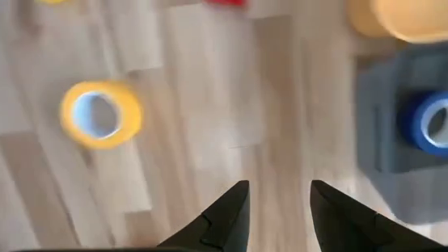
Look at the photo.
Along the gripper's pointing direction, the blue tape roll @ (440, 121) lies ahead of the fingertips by 6.0 in.
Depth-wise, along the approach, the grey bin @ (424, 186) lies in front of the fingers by 6.4 in.
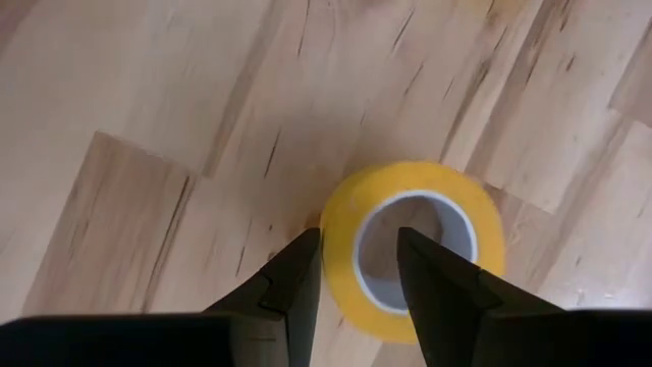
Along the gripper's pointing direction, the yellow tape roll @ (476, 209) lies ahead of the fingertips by 0.2 in.
